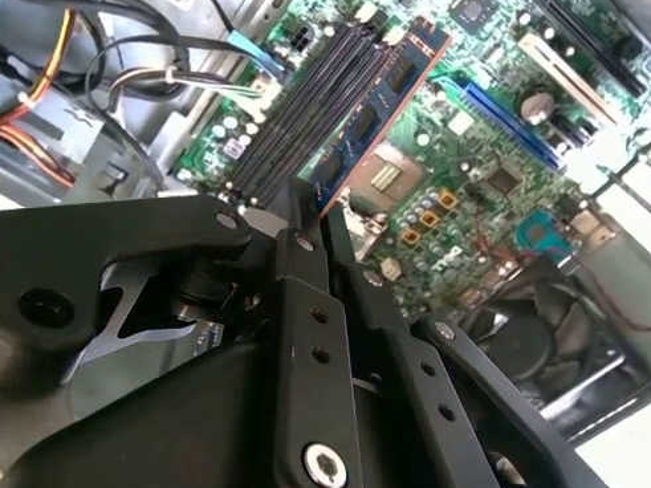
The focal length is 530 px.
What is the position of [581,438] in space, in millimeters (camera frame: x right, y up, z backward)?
(132, -101, -284)

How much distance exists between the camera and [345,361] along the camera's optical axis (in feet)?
0.274

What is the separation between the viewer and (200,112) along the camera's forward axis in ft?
1.101

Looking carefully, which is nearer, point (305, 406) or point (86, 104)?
point (305, 406)

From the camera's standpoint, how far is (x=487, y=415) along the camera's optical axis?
0.103 meters

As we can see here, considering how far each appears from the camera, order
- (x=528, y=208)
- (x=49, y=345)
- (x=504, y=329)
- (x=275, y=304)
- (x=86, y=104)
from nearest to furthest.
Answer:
(x=49, y=345)
(x=275, y=304)
(x=86, y=104)
(x=504, y=329)
(x=528, y=208)

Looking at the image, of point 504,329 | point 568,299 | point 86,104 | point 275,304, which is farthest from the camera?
point 504,329

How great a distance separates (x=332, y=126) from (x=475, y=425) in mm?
254

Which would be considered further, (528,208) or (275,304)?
(528,208)

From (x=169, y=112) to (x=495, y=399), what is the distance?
0.973ft

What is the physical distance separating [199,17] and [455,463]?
0.302 m

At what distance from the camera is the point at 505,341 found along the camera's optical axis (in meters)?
0.333

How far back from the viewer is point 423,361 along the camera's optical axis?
0.095 m

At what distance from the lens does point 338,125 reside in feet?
1.091

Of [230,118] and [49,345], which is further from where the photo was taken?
[230,118]

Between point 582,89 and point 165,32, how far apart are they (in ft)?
0.807

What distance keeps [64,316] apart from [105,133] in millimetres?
299

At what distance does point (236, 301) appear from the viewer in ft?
0.359

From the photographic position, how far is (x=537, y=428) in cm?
9.8

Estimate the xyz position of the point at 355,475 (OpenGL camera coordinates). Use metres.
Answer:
(0.004, -0.028, -0.065)

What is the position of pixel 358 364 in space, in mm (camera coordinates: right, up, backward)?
(6, -23, -102)

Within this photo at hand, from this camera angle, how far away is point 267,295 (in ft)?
0.329
